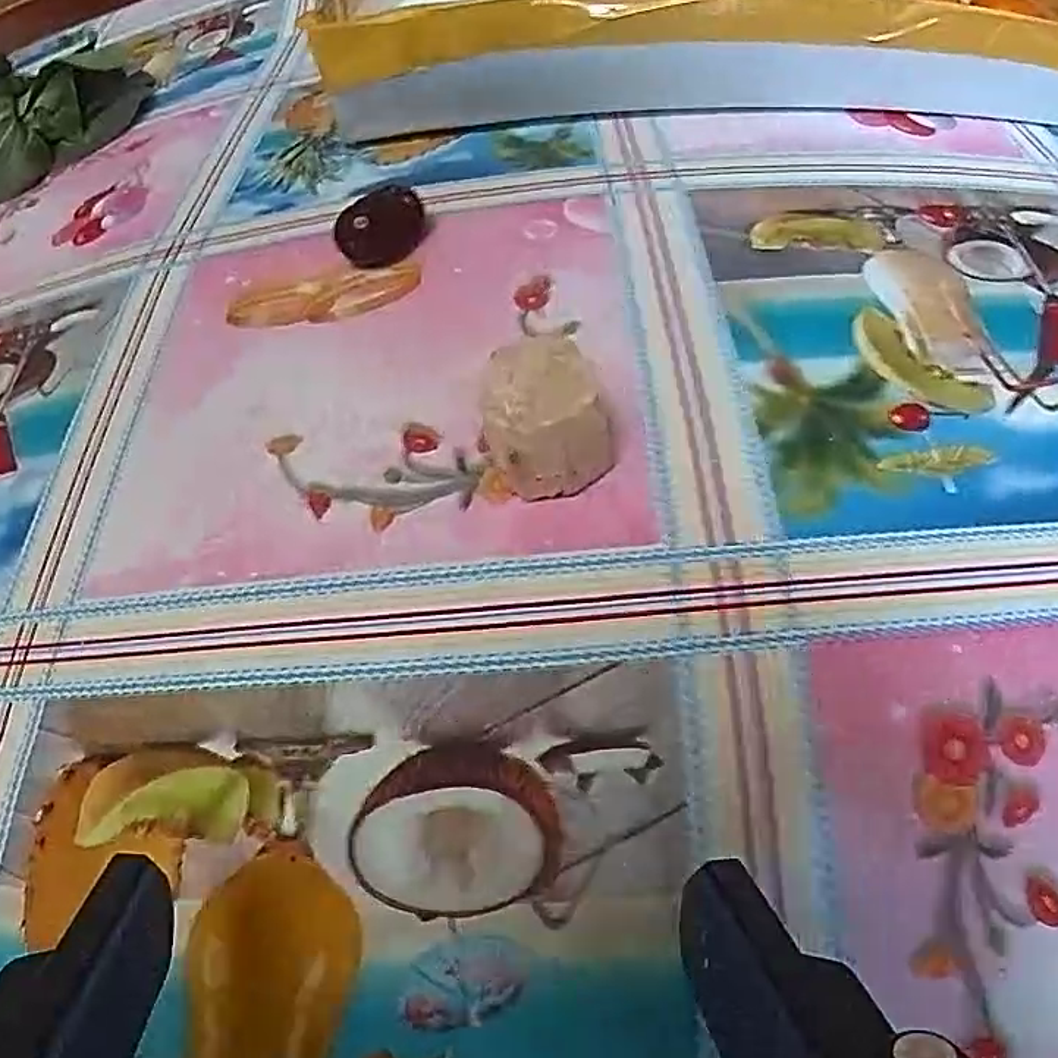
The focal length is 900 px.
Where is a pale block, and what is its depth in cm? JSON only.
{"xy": [548, 421], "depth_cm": 15.8}
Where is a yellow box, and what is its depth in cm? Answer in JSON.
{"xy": [728, 41], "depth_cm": 22.6}
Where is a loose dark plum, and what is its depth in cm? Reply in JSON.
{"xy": [379, 222], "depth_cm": 22.2}
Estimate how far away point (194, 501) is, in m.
0.197
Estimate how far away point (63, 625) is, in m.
0.185
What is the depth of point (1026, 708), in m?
0.126
